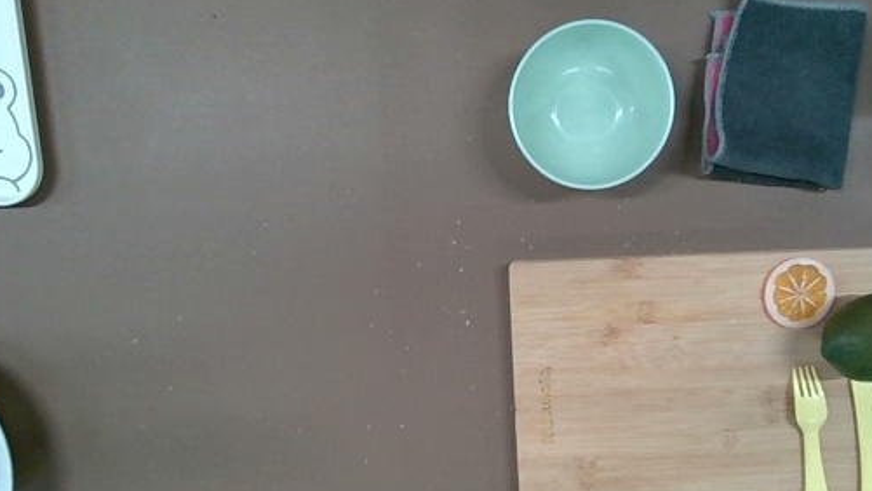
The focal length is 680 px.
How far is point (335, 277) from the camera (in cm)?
56.8
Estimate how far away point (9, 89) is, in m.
0.546
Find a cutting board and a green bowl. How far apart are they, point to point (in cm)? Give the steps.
Cutting board: at (681, 390), depth: about 56.0 cm
Green bowl: at (589, 101), depth: about 52.5 cm
Offset in the image plane: about 24.4 cm
Depth offset = 56.0 - 52.5 = 3.5 cm
Total distance = sqrt(offset in the image plane^2 + depth offset^2) = sqrt(24.4^2 + 3.5^2) = 24.6 cm
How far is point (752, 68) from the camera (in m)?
0.513
